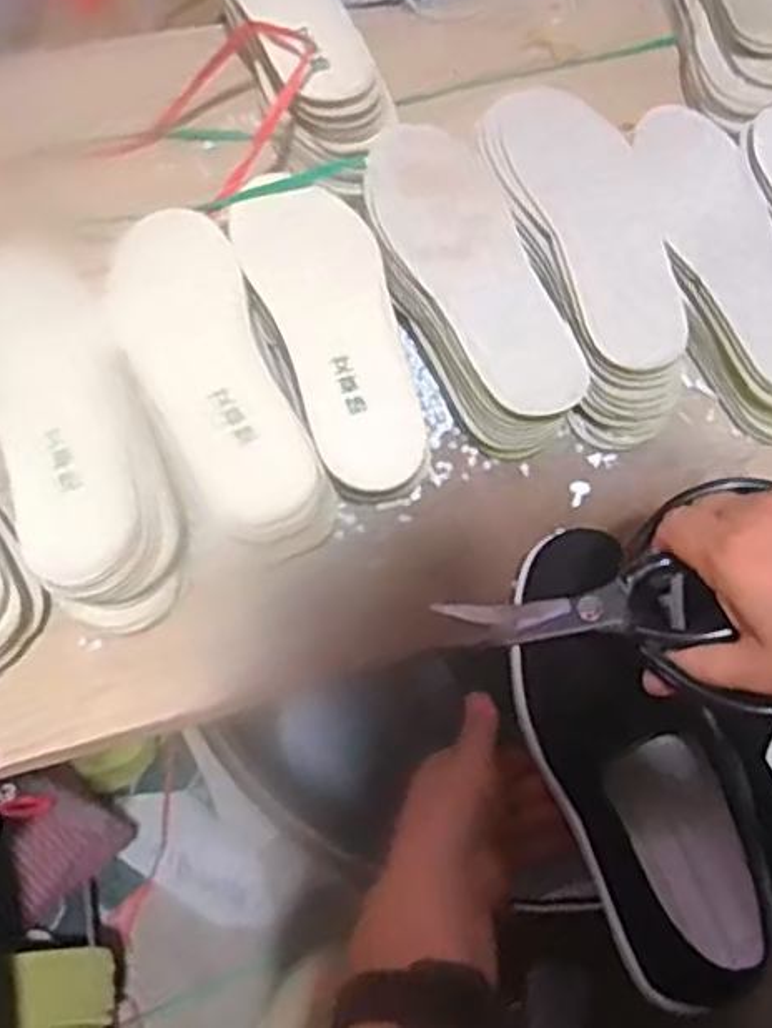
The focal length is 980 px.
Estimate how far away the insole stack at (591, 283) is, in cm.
68.5
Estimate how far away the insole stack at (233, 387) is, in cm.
60.6
